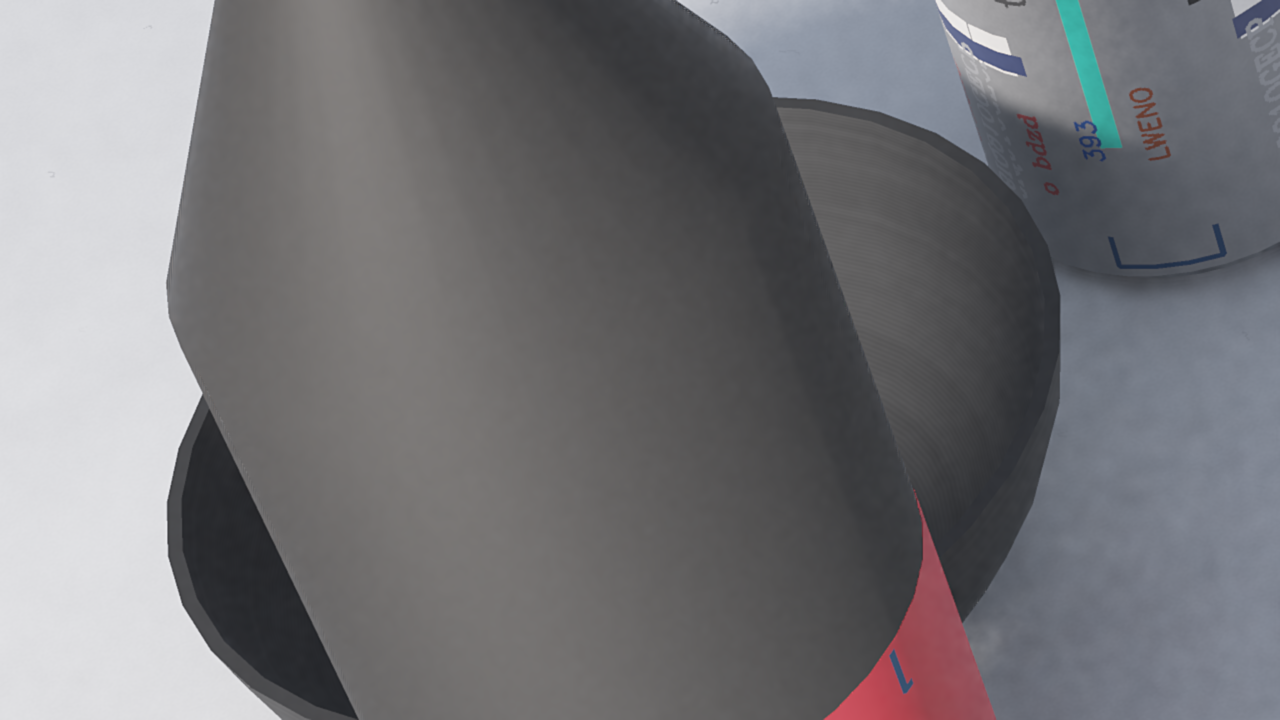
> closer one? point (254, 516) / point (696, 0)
Point (254, 516) is nearer the lens.
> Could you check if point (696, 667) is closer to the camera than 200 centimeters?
yes
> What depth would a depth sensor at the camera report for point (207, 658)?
The depth is 96.4 centimeters.
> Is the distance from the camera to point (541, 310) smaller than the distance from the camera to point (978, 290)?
yes
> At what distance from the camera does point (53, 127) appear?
Depth: 111.9 centimeters.
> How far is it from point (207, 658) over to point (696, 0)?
The distance is about 20.8 centimeters.
